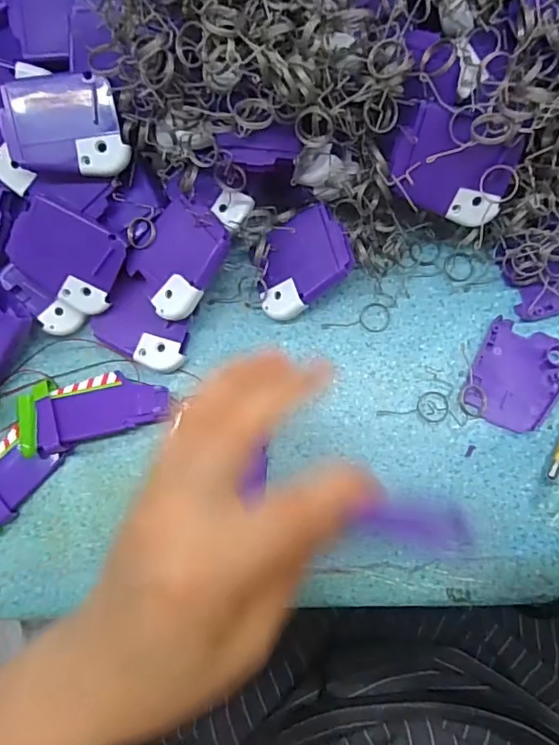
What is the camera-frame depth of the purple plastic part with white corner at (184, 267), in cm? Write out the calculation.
Opposite edges: (223, 225), (155, 313)
True size across the line of sight ≈ 6.4 cm
Size in the image = √((223 - 155)² + (313 - 225)²) = 111 px
Focal length ≈ 520 px
Distance = focal length × true size / size in the image = 520 × 6.4 / 111 = 30.0 cm
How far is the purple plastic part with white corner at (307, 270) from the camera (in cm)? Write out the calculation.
Opposite edges: (261, 305), (347, 235)
True size across the line of sight ≈ 6.4 cm
Size in the image = √((347 - 261)² + (305 - 235)²) = 111 px
Distance = focal length × true size / size in the image = 520 × 6.4 / 111 = 30.0 cm
